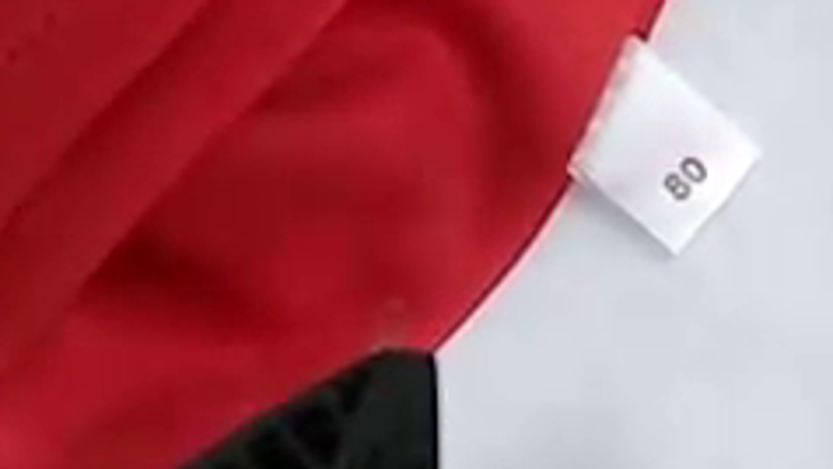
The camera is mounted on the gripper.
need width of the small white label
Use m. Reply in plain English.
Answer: That'd be about 0.016 m.
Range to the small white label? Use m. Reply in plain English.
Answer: Roughly 0.160 m from the viewpoint.
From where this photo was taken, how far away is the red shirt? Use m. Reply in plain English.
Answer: The depth is 0.150 m.
